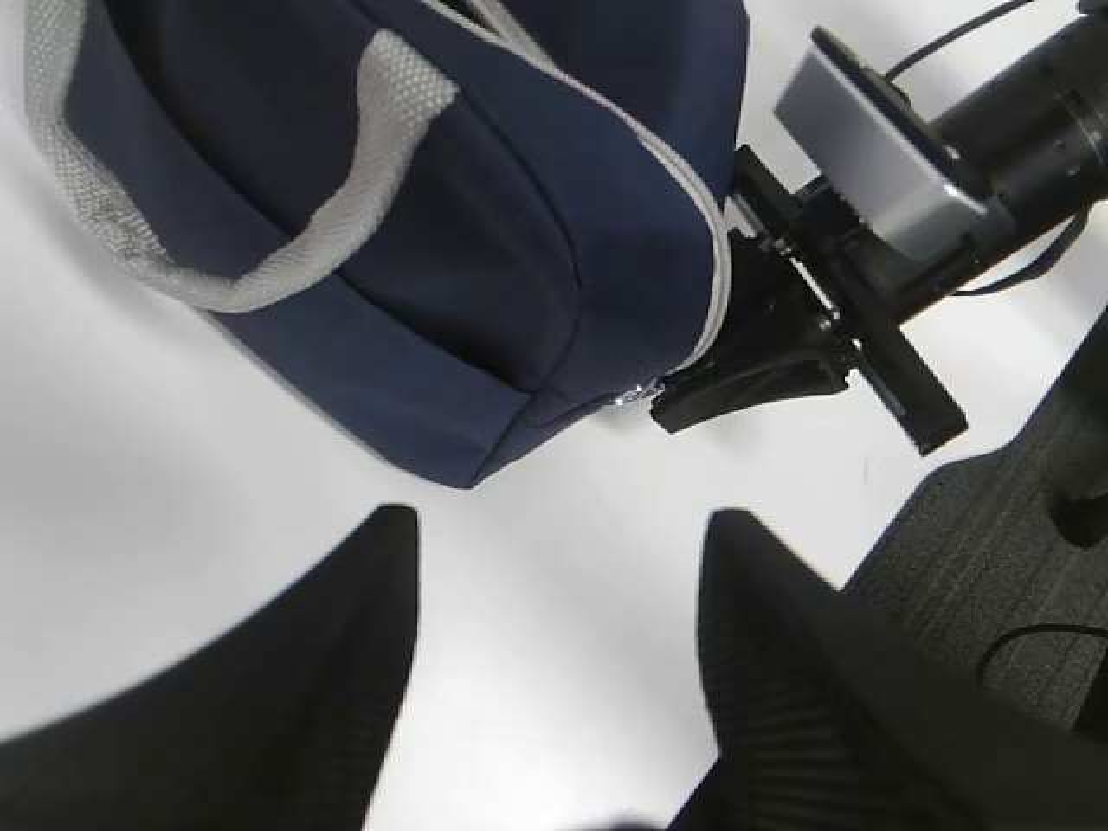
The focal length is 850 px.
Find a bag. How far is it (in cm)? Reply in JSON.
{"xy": [440, 208], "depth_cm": 19.9}
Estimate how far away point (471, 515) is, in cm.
35.6
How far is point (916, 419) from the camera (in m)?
0.245
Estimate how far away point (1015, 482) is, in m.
1.158
